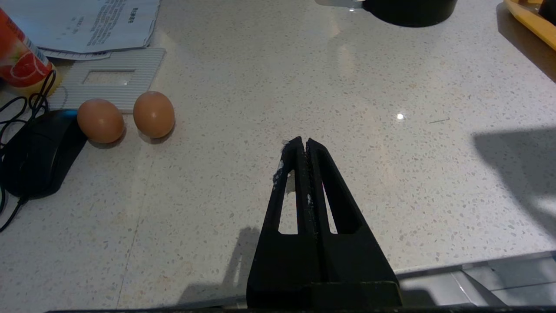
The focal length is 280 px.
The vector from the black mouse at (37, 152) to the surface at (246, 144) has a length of 0.226 m.
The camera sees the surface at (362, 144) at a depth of 0.308 m.
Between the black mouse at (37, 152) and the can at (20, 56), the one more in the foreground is the black mouse.
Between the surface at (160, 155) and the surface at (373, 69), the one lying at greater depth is the surface at (373, 69).
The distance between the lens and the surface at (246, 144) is 0.317 m.
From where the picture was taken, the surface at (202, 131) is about 0.333 m away.
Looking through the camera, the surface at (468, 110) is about 0.323 m away.
